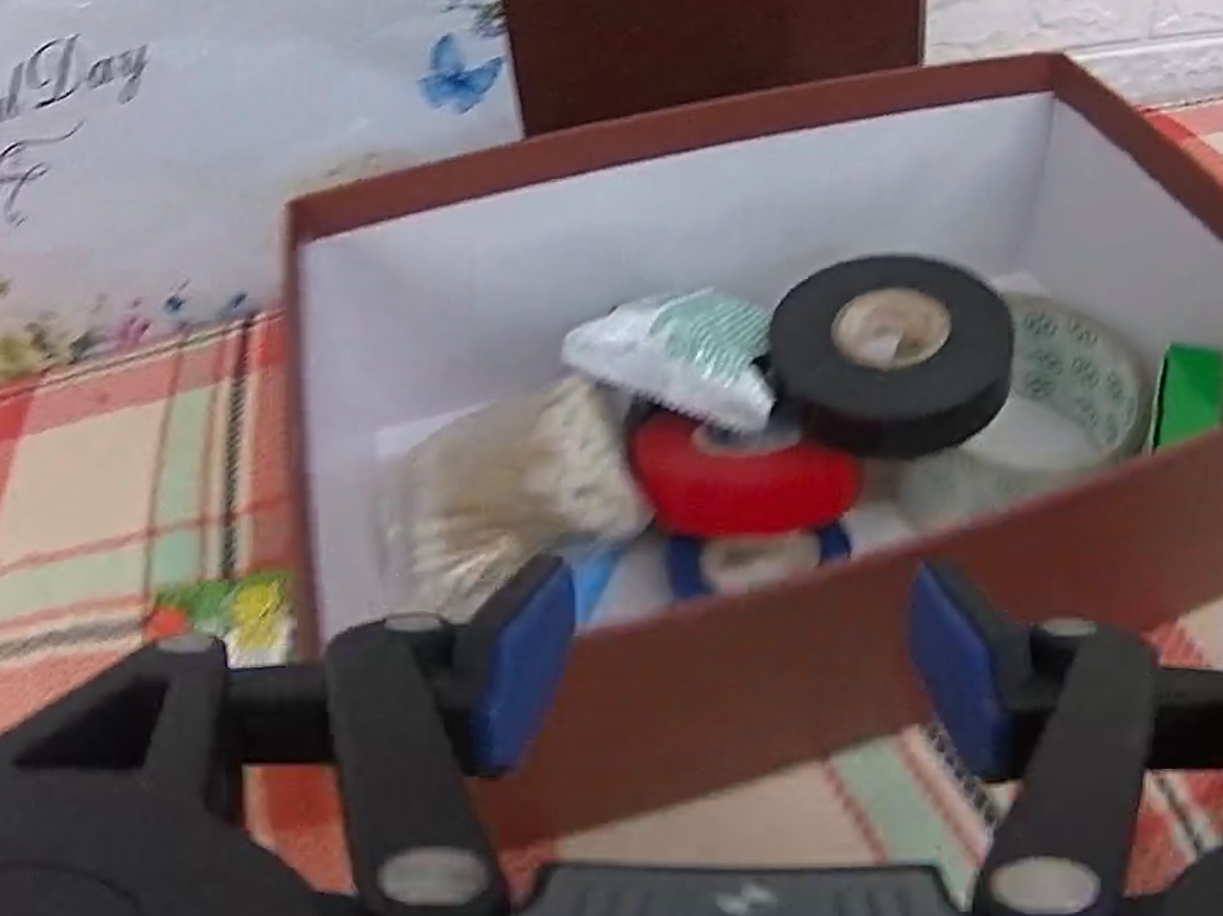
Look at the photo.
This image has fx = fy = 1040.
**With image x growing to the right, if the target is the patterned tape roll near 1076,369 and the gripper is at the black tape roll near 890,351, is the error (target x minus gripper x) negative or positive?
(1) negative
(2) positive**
(2)

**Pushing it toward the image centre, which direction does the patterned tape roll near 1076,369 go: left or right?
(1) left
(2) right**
(1)

